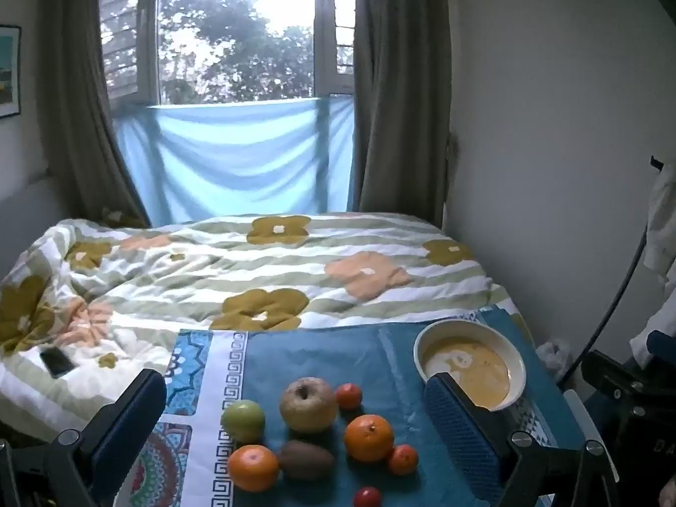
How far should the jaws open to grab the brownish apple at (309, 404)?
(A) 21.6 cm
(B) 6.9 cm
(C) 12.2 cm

(B)

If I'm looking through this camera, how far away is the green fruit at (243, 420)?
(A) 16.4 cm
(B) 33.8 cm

(B)

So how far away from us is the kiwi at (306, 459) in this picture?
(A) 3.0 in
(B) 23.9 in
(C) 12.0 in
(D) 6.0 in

(C)

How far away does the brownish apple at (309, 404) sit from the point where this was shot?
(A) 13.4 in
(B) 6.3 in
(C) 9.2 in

(A)

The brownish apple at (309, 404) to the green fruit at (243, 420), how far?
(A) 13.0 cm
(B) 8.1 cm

(B)

